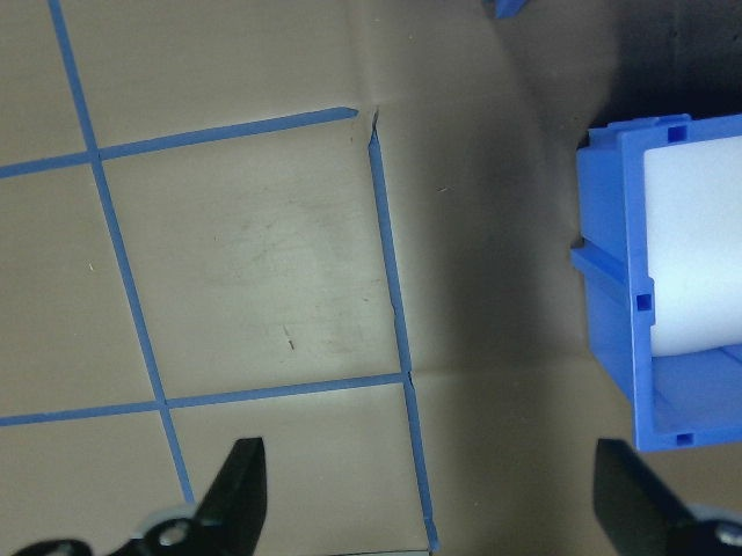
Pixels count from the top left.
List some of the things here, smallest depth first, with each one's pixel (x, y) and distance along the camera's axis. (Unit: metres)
1. blue plastic object: [695, 399]; 0.383 m
2. white foam block: [693, 190]; 0.421 m

